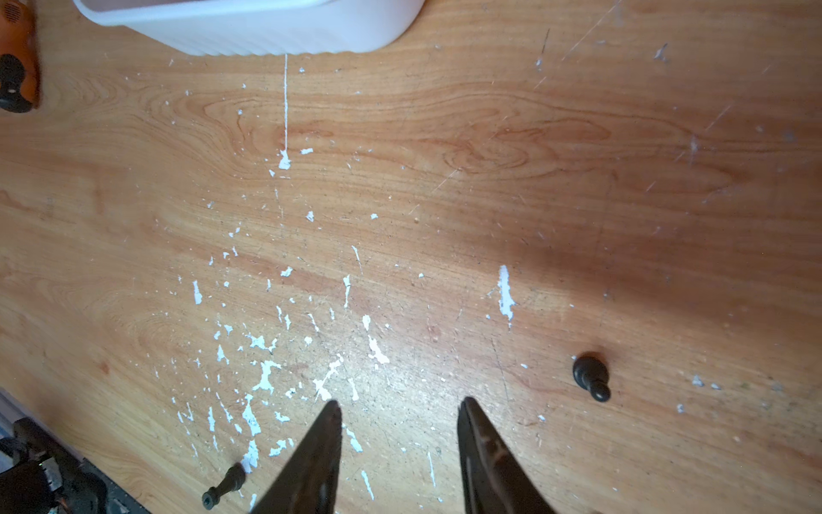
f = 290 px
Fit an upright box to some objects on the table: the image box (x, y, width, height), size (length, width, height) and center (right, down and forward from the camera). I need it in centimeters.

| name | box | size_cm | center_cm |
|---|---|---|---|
| black chess pawn | [573, 355, 38, 47] | [1.5, 1.1, 2.3] | [8.8, 5.4, 14.4] |

